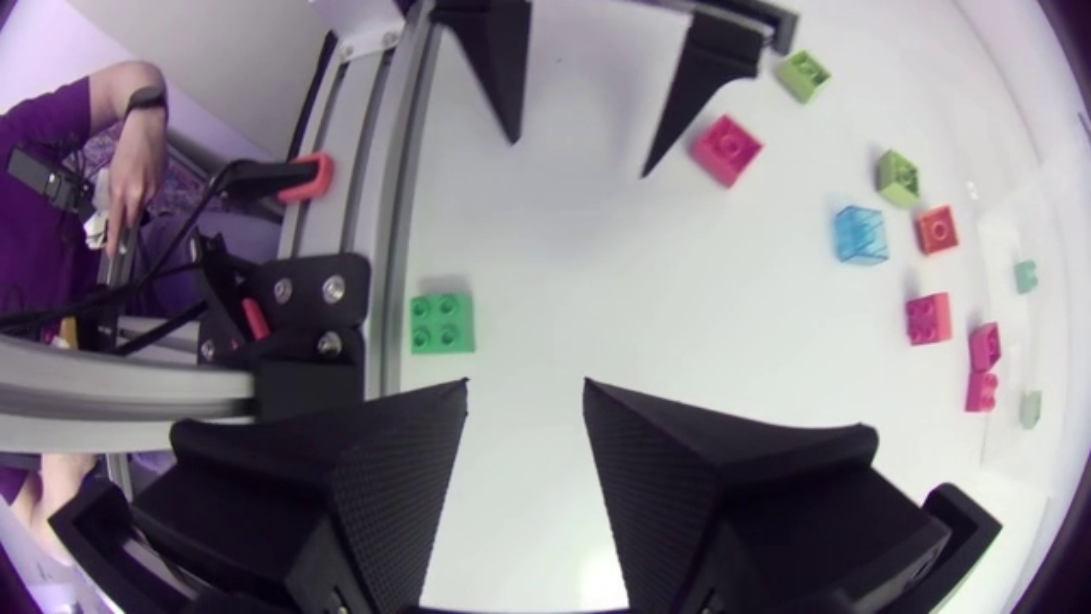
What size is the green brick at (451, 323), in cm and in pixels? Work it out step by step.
Physical span: about 3.4 cm
Endpoints: (412, 325), (473, 322)
Span in the image = sqrt((473 - 412)^2 + (325 - 322)^2) = 61 px
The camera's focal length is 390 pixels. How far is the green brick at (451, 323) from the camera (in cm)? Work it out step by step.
Distance = focal length * physical span / span in the image = 390 * 3.4 / 61 = 21.7 cm
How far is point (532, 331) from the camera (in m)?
0.214
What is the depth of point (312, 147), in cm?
22.1
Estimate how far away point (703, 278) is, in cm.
20.3
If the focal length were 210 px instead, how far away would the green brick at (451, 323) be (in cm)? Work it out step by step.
Distance = focal length * physical span / span in the image = 210 * 3.4 / 61 = 11.7 cm
